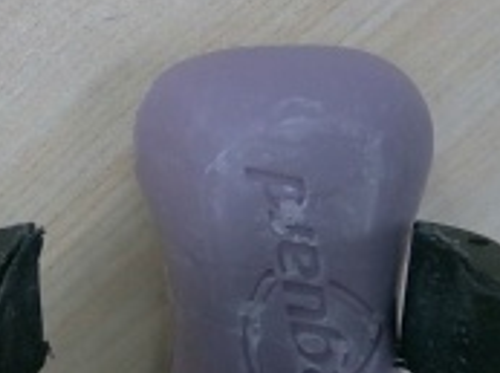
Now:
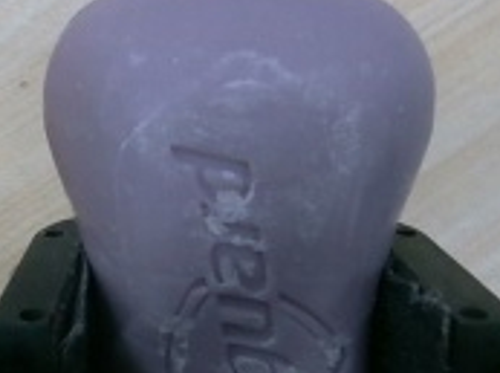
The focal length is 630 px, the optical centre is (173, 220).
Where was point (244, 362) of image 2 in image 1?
moved
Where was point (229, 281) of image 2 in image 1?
moved
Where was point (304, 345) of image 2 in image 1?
moved
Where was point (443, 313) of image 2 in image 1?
on the gripper
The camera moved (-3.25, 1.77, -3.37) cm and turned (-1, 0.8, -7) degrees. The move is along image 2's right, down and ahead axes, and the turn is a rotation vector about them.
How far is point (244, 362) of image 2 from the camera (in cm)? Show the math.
In image 1: it moved, so can't triangulate
Depth ≈ 7.3 cm
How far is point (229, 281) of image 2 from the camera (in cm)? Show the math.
In image 1: it moved, so can't triangulate
Depth ≈ 7.1 cm
